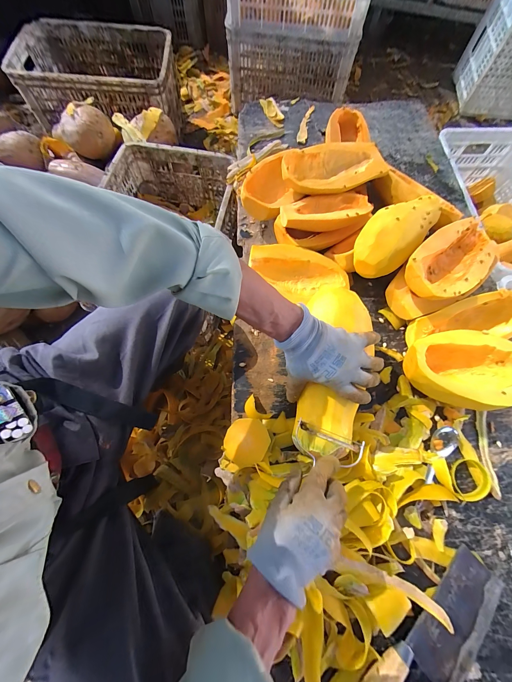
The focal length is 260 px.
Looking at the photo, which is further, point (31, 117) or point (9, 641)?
point (31, 117)

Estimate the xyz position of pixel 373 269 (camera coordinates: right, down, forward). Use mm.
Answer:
(223, -137, 491)

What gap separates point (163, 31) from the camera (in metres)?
0.709

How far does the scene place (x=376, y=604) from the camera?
0.354m

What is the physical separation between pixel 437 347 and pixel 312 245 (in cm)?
31.0

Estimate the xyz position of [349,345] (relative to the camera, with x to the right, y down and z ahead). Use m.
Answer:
(0.130, 0.007, 0.357)

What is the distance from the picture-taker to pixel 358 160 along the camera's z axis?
0.580 meters

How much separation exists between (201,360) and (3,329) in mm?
500

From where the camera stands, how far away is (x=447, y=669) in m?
0.352

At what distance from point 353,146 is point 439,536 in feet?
2.494

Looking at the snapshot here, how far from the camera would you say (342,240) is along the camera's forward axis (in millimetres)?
583

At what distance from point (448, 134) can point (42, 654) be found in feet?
4.550

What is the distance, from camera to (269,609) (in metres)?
0.257

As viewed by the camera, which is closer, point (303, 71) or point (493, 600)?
point (493, 600)

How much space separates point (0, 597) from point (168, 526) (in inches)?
14.60

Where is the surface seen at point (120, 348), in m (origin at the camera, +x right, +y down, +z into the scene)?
(-0.215, 0.012, 0.411)

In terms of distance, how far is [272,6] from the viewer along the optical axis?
2.705 feet

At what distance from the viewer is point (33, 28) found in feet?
2.464

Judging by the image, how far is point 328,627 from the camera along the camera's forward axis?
0.367 metres

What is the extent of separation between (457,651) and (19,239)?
2.249ft

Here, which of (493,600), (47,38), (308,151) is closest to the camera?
(493,600)

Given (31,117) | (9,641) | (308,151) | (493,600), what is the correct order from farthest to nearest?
(31,117) > (308,151) > (493,600) > (9,641)

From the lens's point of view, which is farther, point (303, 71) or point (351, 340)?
point (303, 71)
